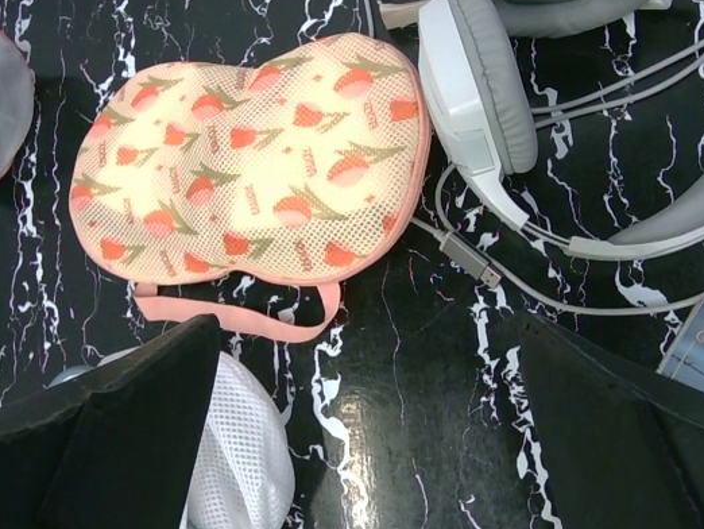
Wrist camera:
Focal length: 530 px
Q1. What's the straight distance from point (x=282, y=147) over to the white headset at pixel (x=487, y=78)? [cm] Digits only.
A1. 15

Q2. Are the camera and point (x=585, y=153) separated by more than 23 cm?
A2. Yes

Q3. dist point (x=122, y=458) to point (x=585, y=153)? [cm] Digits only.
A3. 33

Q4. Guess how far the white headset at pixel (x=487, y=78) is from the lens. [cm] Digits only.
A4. 28

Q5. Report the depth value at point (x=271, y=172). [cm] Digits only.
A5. 37

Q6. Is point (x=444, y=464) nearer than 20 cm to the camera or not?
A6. No

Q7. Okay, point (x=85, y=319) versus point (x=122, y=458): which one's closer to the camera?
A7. point (x=122, y=458)

